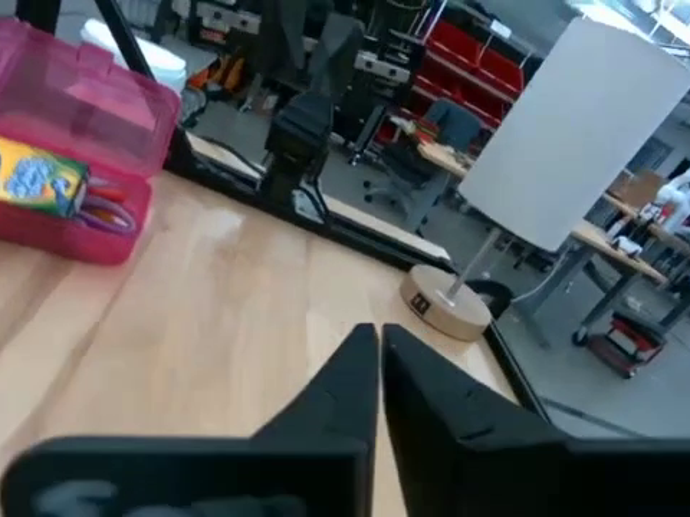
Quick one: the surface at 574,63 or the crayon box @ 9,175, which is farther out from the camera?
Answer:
The surface at 574,63.
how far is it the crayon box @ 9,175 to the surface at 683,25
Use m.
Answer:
5.780 meters.
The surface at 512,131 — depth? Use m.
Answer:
0.592 meters.
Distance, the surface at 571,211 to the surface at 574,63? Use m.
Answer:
0.174 meters.
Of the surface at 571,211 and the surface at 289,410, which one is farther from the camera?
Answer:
The surface at 571,211.
